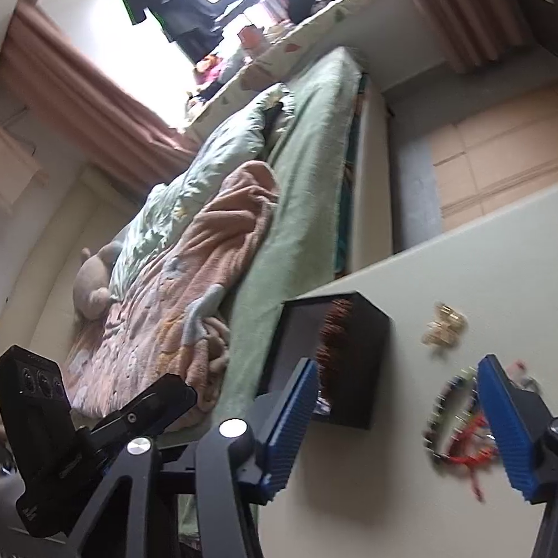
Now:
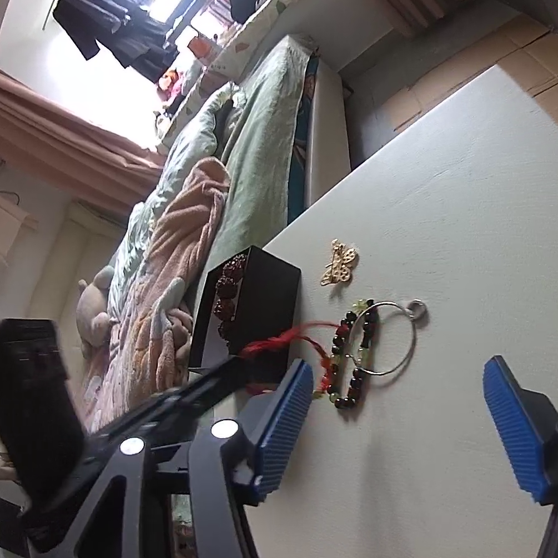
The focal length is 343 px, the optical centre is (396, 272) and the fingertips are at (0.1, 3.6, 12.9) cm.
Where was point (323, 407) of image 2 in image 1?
[416, 459]
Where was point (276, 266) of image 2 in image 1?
[372, 314]
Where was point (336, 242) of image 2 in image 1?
[442, 304]
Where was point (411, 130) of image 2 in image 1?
[518, 209]
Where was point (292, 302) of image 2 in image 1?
[380, 351]
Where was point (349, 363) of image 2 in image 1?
[452, 423]
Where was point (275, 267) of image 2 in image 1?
[372, 315]
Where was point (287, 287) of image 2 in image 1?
[378, 335]
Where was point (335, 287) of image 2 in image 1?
[437, 347]
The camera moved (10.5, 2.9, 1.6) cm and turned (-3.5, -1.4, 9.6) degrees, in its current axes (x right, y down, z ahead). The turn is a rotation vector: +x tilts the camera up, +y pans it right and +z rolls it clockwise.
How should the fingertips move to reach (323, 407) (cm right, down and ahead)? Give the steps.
Match in image 1: (416, 459)
Lens distortion: too large to triangulate
Depth ≈ 24.3 cm
Right of the camera ≈ -5.6 cm
Down from the camera ≈ 10.4 cm
Offset = (right, down, depth) - fingertips = (-5.6, 10.4, 24.3) - (0.1, 3.6, 12.9) = (-5.7, 6.8, 11.4) cm
Between the fingers? no
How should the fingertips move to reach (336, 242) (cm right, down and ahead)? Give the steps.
Match in image 1: (442, 304)
Lens distortion: small
With the camera's turn undone = (442, 304) rotated by (3.5, 1.4, -9.6) degrees = (453, 274)
Disparity in x = 453 - 336 = 117 px
Pixels from centre = 453 - 396 = 57 px
Depth = (focal length * move right - pixels from centre * move ahead) / disparity = (343 * 10.5 - 57 * 1.6) / 117 = (3601.5 - 91.2) / 117 = 3510.3 / 117 = 30.0 cm
Right of the camera ≈ -5.4 cm
Down from the camera ≈ -2.7 cm
Offset = (right, down, depth) - fingertips = (-5.4, -2.7, 30.0) - (0.1, 3.6, 12.9) = (-5.5, -6.3, 17.1) cm
Between the fingers? no
